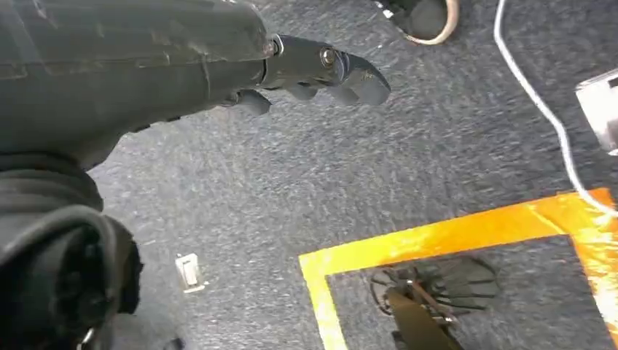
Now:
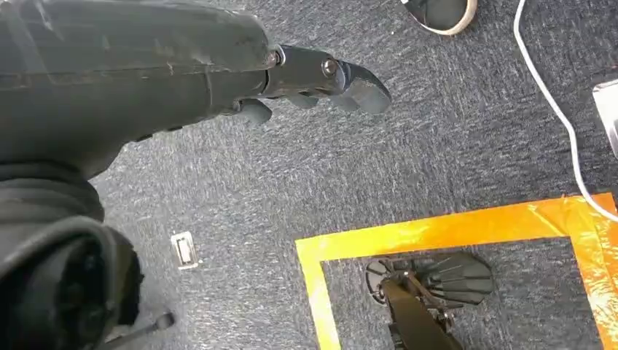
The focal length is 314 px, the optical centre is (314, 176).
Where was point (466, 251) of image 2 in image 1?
[468, 256]
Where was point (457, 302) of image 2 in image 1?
[463, 308]
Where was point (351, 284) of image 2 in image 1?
[357, 297]
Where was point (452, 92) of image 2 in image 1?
[441, 99]
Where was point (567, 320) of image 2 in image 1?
[577, 320]
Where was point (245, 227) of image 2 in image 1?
[249, 245]
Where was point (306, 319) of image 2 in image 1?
[314, 336]
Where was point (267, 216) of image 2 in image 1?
[270, 233]
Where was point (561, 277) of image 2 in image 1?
[565, 276]
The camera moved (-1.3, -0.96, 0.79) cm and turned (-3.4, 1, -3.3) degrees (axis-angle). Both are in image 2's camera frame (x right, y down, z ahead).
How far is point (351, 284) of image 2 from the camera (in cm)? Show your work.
In image 1: (357, 297)
Lens distortion: small
With the camera's turn undone = (357, 297) rotated by (3.4, -1, 3.3) degrees = (344, 278)
Parallax in x = 344 − 351 = -7 px, too small to triangulate
Depth by eye ≈ 62.6 cm
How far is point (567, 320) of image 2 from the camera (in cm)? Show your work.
In image 1: (577, 320)
Lens distortion: small
With the camera's turn undone = (577, 320) rotated by (3.4, -1, 3.3) degrees = (553, 310)
Parallax in x = 553 − 567 = -14 px
Pixels from centre = 553 − 314 = 239 px
Depth = (focal length × move right − pixels from centre × move ahead) / parallax = (314 × (-1.3) − 239 × 0.79) / (-14) = (-408.2 − 188.81) / (-14) = -597.01 / (-14) = 42.6 cm
